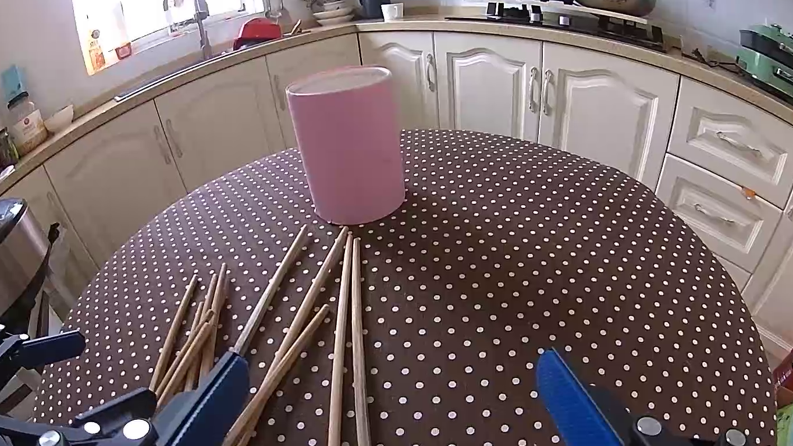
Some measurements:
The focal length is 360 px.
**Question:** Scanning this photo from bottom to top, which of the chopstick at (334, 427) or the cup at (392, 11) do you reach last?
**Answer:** the cup

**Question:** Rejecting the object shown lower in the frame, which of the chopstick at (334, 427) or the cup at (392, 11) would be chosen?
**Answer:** the cup

